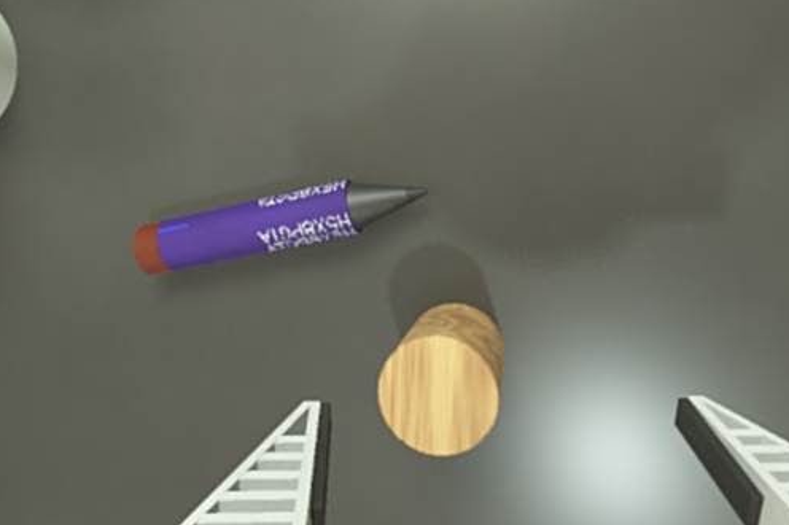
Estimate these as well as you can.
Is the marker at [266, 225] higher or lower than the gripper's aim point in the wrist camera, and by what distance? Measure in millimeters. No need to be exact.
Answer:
up: 6
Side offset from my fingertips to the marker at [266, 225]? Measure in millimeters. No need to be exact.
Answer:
left: 59
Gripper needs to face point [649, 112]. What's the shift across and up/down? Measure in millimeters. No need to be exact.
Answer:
right: 60, up: 43
